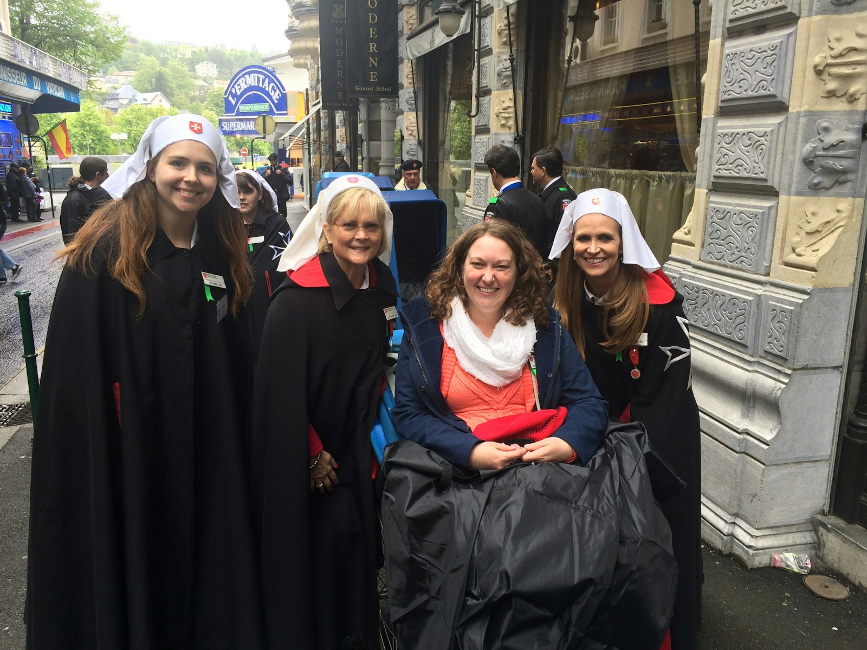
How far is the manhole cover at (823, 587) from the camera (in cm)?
342.4
